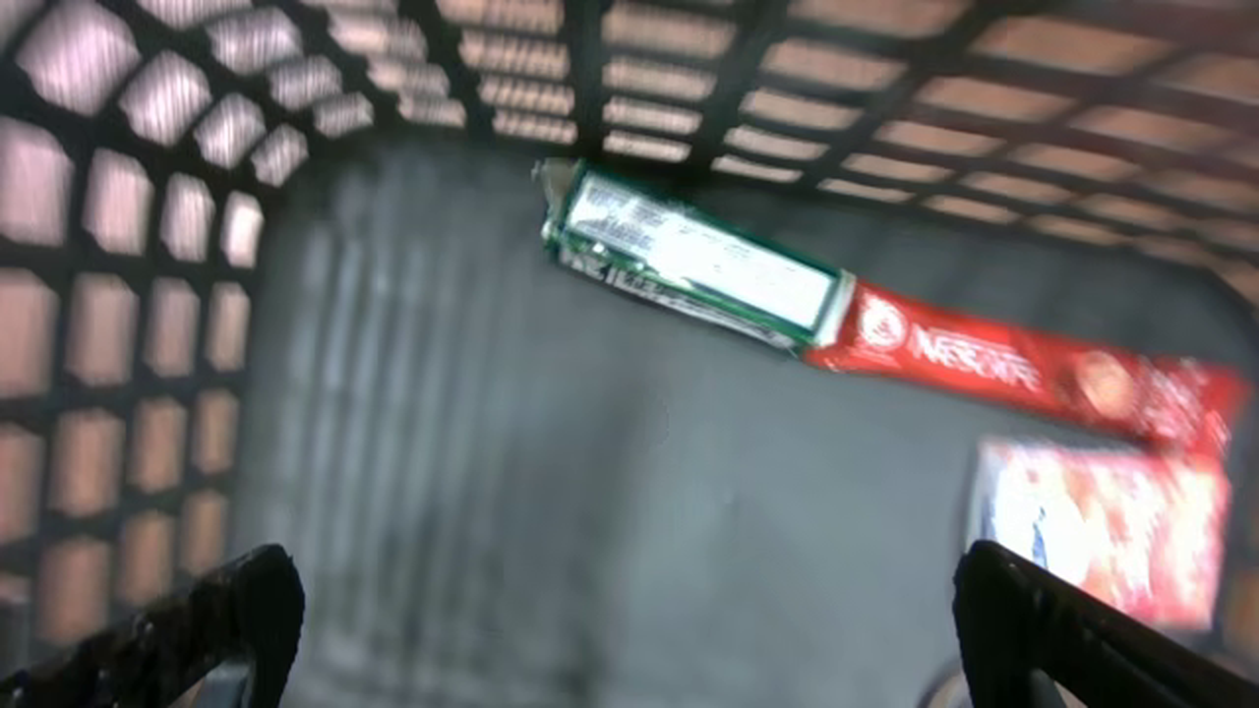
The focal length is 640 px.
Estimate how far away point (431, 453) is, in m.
0.239
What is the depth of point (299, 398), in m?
0.235
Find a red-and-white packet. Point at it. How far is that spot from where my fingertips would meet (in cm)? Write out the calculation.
Where the fingertips would meet: at (626, 581), depth ~ 9.5 cm
Red-and-white packet: at (1165, 402), depth ~ 23.4 cm
Ahead = object depth - fingertip depth = 23.4 - 9.5 = 13.9 cm
Right of the fingertips ~ 19.8 cm
Down from the fingertips ~ -1.6 cm
Total distance = sqrt(ahead**2 + right**2 + down**2) = sqrt(13.9**2 + 19.8**2 + (-1.6)**2) = 24.2 cm
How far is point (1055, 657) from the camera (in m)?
0.072
